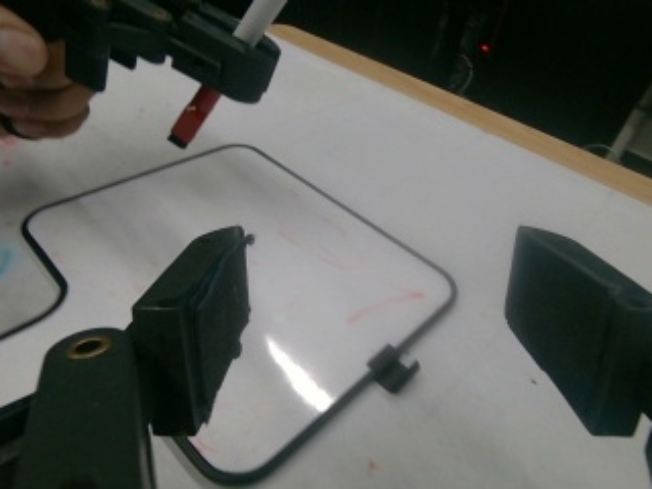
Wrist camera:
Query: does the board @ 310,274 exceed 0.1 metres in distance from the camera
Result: yep
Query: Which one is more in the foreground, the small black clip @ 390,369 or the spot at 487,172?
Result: The small black clip @ 390,369, I think.
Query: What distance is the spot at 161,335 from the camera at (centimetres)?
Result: 6.9 centimetres from the camera.
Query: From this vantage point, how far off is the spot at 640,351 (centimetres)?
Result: It's about 6.8 centimetres away.
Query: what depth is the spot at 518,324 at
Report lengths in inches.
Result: 3.8 inches or so.
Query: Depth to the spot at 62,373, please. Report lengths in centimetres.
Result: Somewhere near 6.2 centimetres.
